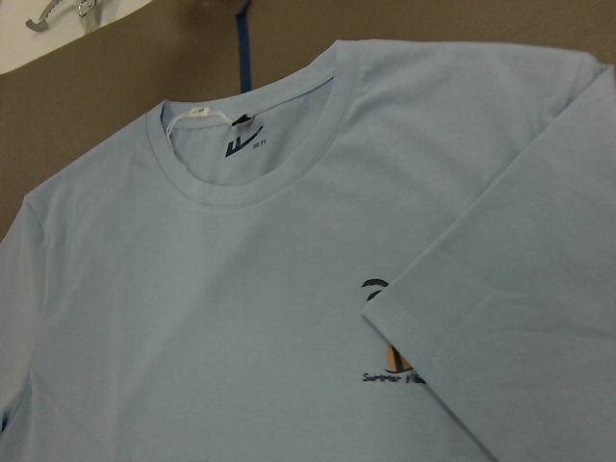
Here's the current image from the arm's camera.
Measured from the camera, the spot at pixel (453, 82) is 30.1 cm away.
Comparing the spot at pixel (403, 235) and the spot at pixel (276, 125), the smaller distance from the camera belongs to the spot at pixel (403, 235).
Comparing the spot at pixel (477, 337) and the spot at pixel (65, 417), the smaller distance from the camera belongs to the spot at pixel (477, 337).
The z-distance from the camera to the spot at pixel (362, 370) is 27.6 cm.
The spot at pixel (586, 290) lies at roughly 24.2 cm from the camera.
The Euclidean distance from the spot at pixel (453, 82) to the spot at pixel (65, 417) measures 38.6 cm.
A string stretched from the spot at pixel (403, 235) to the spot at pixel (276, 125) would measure 13.4 cm.
